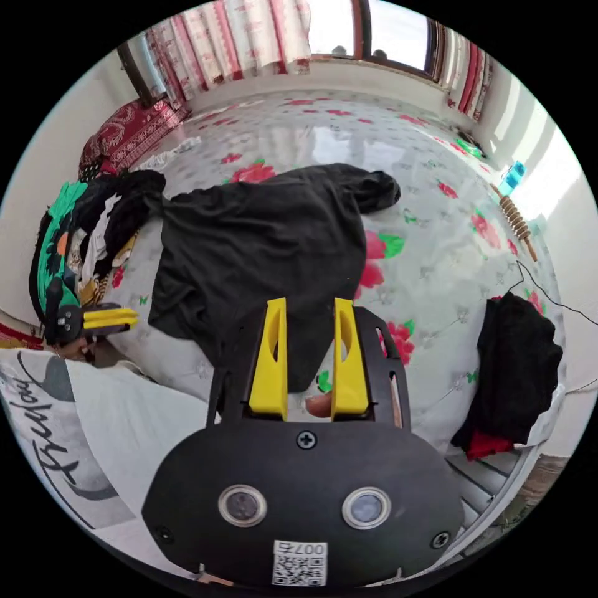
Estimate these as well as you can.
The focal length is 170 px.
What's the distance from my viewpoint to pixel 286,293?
about 31cm
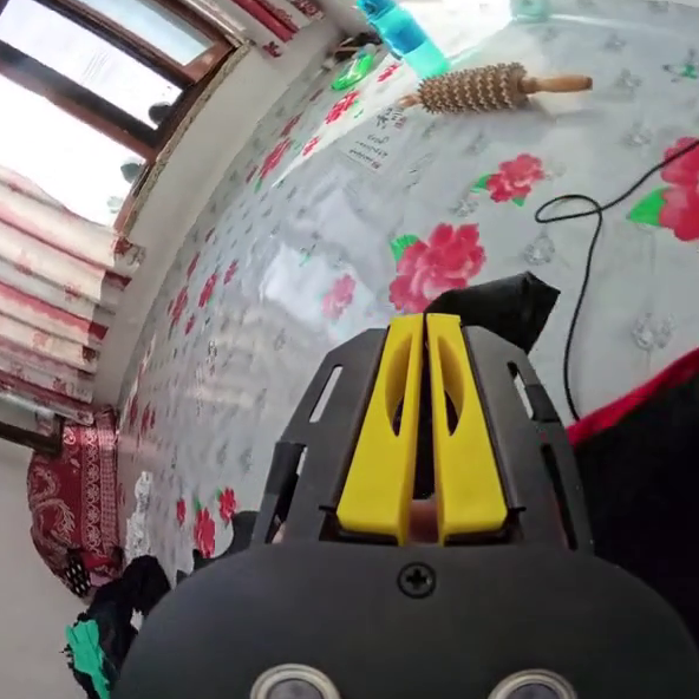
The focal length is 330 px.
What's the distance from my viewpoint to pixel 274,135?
about 141cm
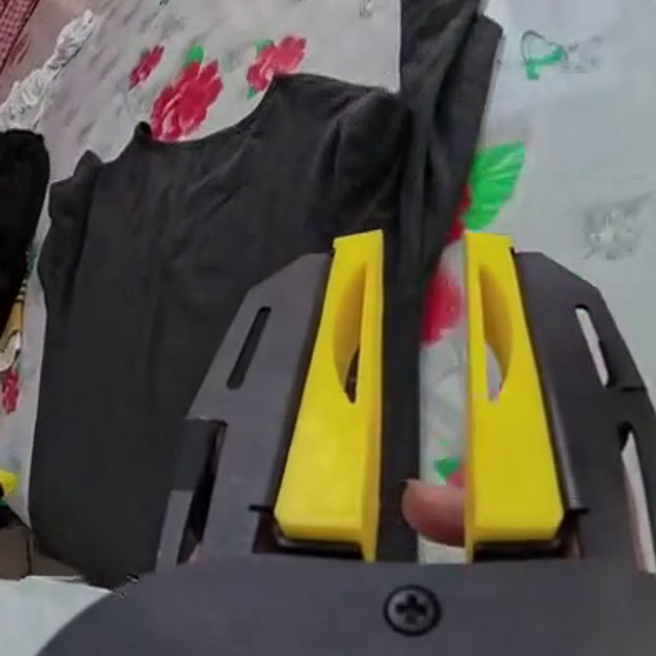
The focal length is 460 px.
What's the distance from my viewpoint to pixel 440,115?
about 33cm
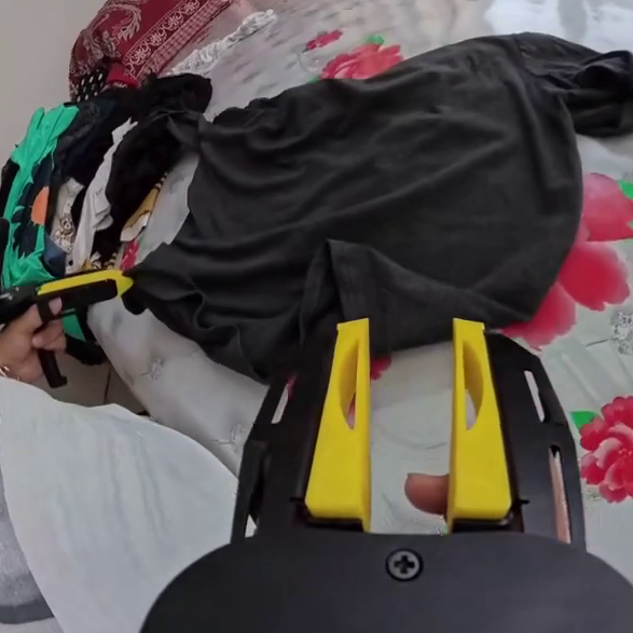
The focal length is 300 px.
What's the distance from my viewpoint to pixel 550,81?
about 20cm
